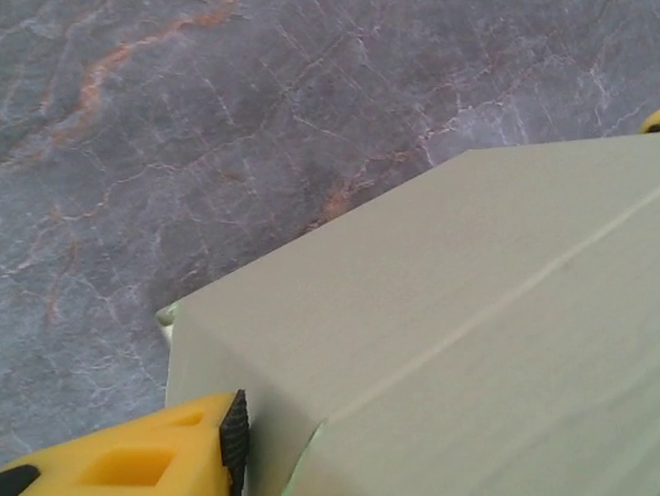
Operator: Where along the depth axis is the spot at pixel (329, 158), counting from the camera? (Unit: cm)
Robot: around 23.3 cm
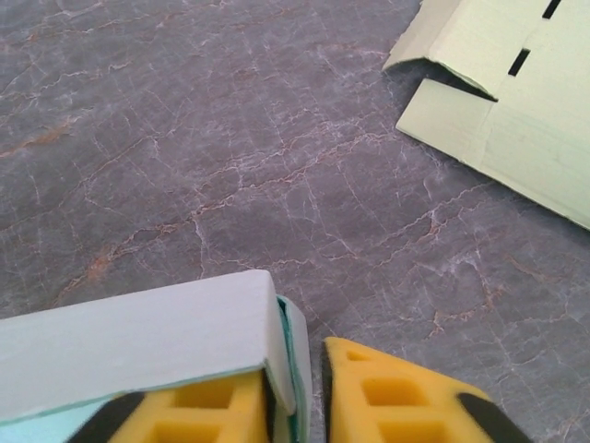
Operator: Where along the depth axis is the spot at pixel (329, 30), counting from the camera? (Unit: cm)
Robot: around 25.2 cm
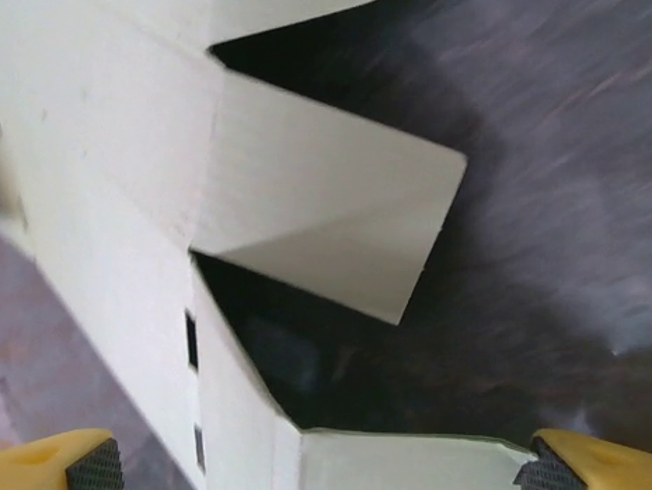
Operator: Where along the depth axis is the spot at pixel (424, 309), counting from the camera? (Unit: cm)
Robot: around 11.7 cm
